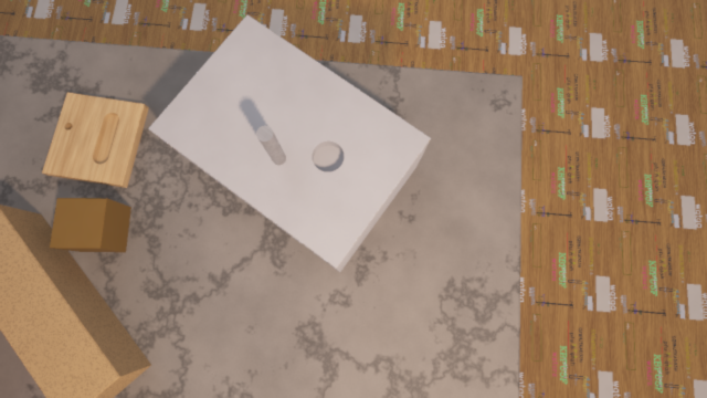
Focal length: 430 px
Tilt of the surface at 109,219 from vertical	1°
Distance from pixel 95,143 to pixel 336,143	226 mm
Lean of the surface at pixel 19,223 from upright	0°
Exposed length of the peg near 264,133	50 mm
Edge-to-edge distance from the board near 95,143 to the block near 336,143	46 mm
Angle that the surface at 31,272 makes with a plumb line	90°
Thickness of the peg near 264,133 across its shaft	10 mm
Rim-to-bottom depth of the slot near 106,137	7 mm
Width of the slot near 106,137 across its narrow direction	14 mm
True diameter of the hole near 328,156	23 mm
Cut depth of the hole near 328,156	10 mm
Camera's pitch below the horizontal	78°
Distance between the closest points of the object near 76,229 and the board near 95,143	17 mm
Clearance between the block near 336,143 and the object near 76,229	63 mm
